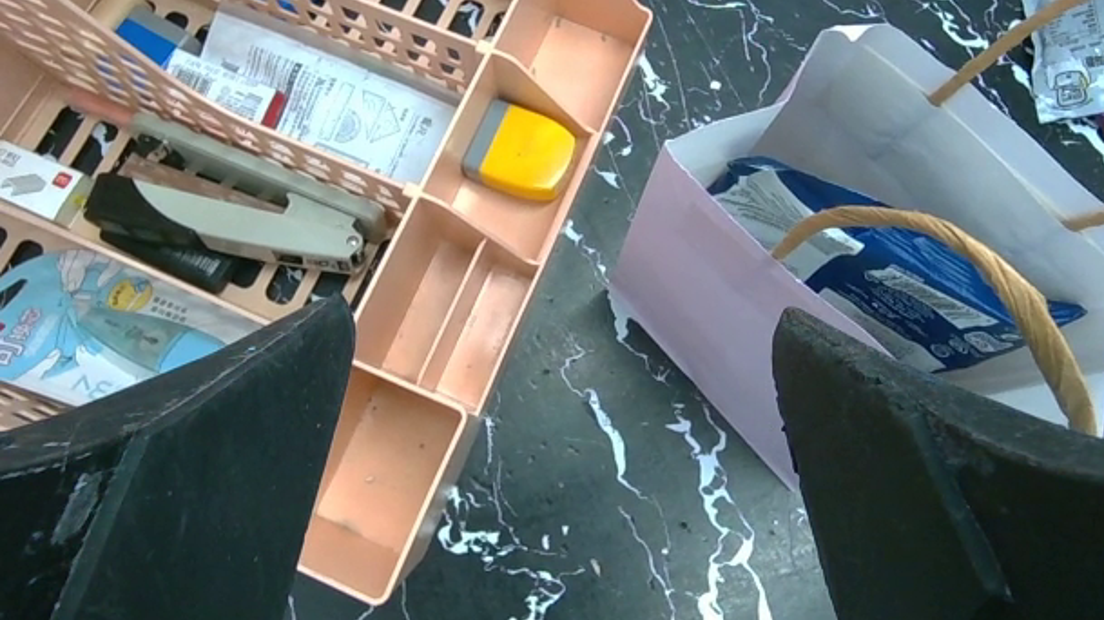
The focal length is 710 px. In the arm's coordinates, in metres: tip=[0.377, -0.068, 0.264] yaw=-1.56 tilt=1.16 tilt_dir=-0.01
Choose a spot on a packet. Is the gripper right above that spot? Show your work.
Packet: pixel (907, 289)
Going straight down, the gripper lands at: (541, 399)
Gap right in the picture ≈ 0.131 m
Gap up in the picture ≈ 0.032 m
Picture right, in the arm's axes = (cos(yaw), sin(yaw)) = (cos(-1.56), sin(-1.56)) = (0.011, -1.000)
Picture up, in the arm's axes = (-sin(yaw), cos(yaw)) = (1.000, 0.011)
Move = gap right × picture right + gap up × picture up = 0.131 × (0.011, -1.000) + 0.032 × (1.000, 0.011) = (0.033, -0.131) m
Target = tip + move = (0.377, -0.068) + (0.033, -0.131) = (0.410, -0.199) m
Distance to move = √(0.033² + (-0.131)²) = 0.135 m
Lined up (within 0.02 m)? 0.135 ≥ 0.02, so no
